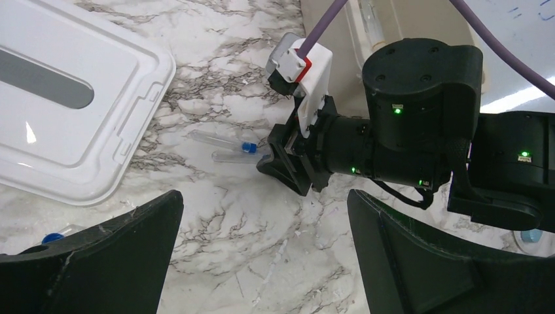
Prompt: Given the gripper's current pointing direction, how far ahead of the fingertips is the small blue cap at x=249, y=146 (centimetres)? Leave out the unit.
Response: 17

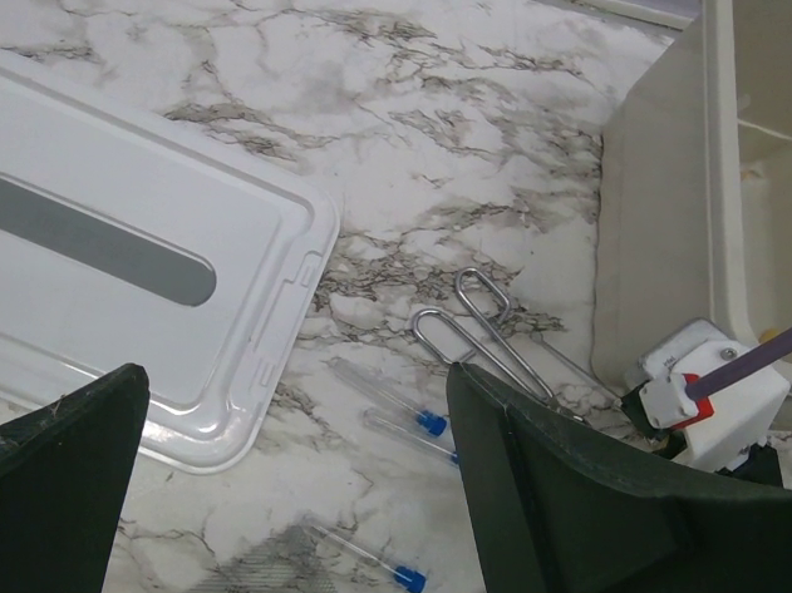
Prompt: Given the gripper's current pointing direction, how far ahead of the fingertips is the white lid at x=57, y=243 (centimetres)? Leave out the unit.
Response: 17

